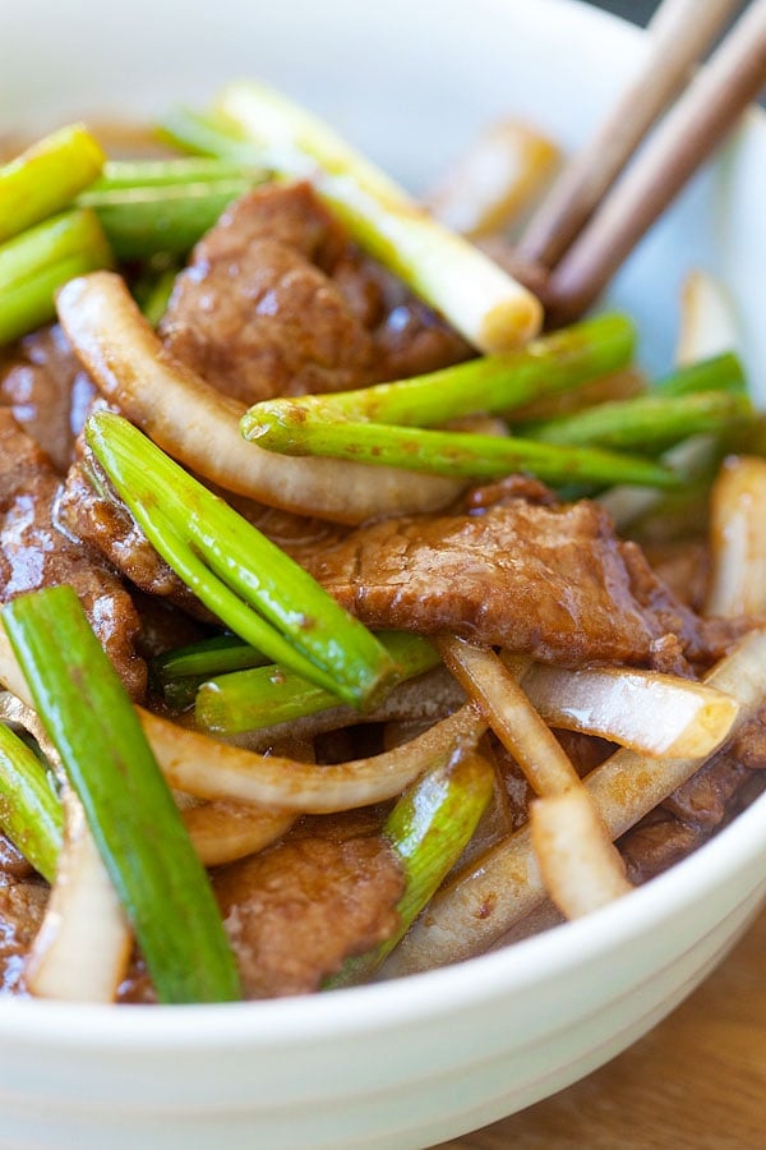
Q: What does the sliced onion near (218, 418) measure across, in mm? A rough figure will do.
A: 9 mm.
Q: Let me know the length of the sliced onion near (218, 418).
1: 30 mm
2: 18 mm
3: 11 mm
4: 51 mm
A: 4
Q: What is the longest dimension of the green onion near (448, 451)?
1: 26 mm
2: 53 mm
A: 2
